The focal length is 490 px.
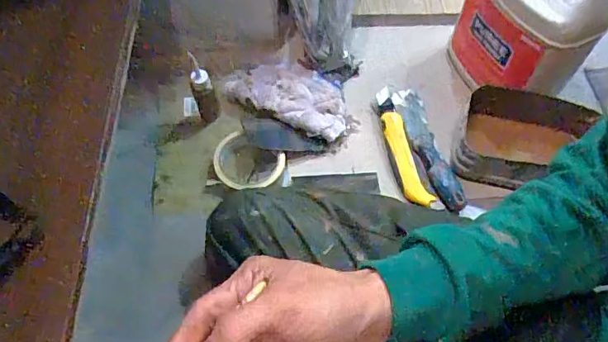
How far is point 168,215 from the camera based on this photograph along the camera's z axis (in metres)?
0.65

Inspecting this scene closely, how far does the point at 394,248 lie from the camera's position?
0.47 meters

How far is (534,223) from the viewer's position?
361 mm

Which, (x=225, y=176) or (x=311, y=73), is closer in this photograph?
(x=225, y=176)

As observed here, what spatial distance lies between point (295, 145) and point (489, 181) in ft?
0.86

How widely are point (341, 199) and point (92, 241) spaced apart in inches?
12.18

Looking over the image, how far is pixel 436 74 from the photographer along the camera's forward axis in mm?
768

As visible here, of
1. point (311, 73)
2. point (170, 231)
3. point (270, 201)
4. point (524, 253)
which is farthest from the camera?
point (311, 73)

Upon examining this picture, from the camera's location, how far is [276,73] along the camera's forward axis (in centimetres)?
72.8

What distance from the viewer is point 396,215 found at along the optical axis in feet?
1.62

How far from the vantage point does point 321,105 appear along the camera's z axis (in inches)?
27.23

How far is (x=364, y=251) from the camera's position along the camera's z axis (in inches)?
18.83

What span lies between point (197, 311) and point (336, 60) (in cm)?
52.1

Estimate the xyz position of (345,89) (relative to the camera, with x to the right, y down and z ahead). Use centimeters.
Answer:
(6.4, -12.5, 75.5)

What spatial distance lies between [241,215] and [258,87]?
0.27 meters

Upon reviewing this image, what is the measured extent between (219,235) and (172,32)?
1.175 feet

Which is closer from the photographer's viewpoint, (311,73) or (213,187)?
(213,187)

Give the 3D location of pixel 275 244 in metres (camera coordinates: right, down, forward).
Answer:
(-0.028, 0.073, 0.486)

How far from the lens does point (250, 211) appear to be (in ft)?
1.66

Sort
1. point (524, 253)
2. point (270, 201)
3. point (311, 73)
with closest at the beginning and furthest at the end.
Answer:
point (524, 253), point (270, 201), point (311, 73)

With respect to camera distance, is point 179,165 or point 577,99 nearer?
point 179,165

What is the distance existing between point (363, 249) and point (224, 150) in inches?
11.18

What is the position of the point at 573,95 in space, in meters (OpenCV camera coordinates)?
(0.430, -0.121, 0.782)
